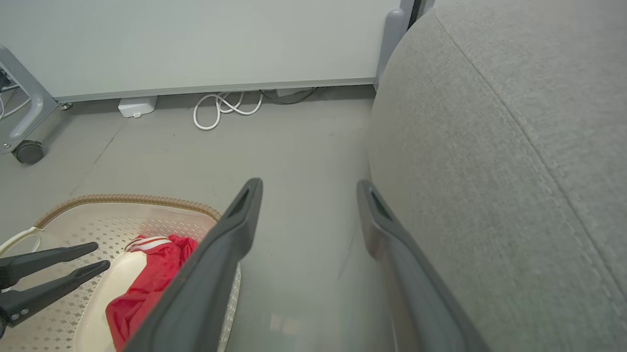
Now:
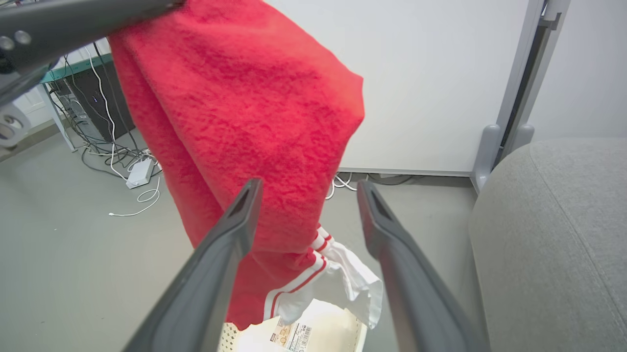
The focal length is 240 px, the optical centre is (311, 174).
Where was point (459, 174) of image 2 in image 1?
[363, 82]
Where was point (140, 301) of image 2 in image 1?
out of view
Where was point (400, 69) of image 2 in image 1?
out of view
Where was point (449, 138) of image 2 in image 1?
[348, 31]
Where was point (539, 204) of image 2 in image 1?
[446, 75]
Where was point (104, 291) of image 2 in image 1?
out of view
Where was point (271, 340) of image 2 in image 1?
hidden
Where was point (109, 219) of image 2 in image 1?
out of view
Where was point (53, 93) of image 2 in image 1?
out of view
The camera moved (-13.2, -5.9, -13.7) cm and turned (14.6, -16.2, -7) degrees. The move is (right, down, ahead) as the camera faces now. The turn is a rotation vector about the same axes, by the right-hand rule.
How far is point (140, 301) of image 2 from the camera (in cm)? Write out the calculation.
Same point in image 1: out of view, so can't triangulate
Estimated depth: about 63.9 cm
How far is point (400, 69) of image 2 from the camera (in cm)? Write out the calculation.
Same point in image 1: out of view, so can't triangulate
Estimated depth: about 61.5 cm
